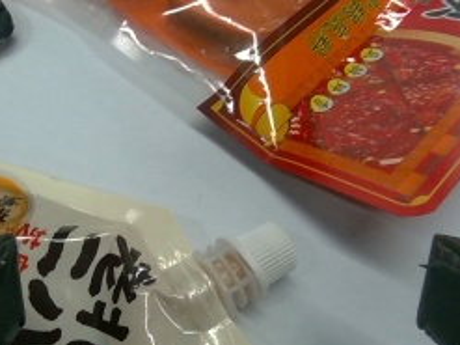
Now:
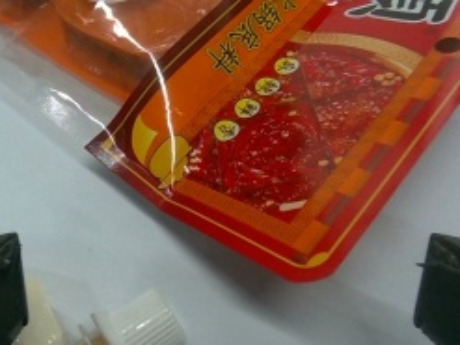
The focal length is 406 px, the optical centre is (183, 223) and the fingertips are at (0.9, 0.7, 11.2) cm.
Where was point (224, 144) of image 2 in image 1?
[320, 114]
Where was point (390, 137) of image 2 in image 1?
out of view
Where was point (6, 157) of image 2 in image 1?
[119, 114]
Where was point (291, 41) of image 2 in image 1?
[374, 35]
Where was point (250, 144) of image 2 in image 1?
[345, 114]
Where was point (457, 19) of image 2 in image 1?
out of view
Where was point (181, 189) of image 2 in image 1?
[285, 147]
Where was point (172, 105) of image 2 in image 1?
[275, 78]
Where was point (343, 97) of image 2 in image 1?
[427, 81]
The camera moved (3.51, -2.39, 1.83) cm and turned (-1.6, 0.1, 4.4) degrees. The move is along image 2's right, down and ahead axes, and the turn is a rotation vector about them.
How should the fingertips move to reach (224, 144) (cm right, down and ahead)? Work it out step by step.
In image 1: (320, 114)
Lens distortion: small
Corrected for the turn = (320, 114) rotated by (1.6, -0.1, -4.4) degrees = (311, 92)
Parallax in x = 311 - 224 = 87 px
Pixels from centre = 311 - 183 = 128 px
Depth = (focal length * move right - pixels from centre * move ahead) / parallax = (406 * 3.51 - 128 * 1.83) / 87 = (1425.06 - 234.24) / 87 = 1190.82 / 87 = 13.7 cm
Right of the camera = (x - centre x) * depth / focal length = (224 - 183) * 13.7 / 406 = 1.4 cm
Down from the camera = (y - centre y) * depth / focal length = (144 - 223) * 13.7 / 406 = -2.7 cm
Offset = (right, down, depth) - fingertips = (1.4, -2.7, 13.7) - (0.9, 0.7, 11.2) = (0.5, -3.4, 2.5) cm
Between the fingers? no
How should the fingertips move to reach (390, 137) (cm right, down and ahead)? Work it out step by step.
In image 1: out of view, so can't triangulate
Estimated depth ≈ 11.8 cm
Right of the camera = (x - centre x) * depth / focal length = (390 - 183) * 11.8 / 406 = 6.0 cm
Down from the camera = (y - centre y) * depth / focal length = (137 - 223) * 11.8 / 406 = -2.5 cm
Offset = (right, down, depth) - fingertips = (6.0, -2.5, 11.8) - (0.9, 0.7, 11.2) = (5.1, -3.2, 0.6) cm
Between the fingers? no
